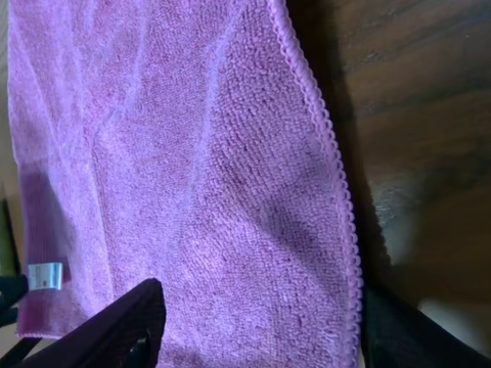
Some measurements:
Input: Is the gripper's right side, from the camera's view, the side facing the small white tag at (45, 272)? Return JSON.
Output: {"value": "no"}
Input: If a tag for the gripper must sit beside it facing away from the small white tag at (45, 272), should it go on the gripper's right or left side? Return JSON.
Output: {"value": "right"}
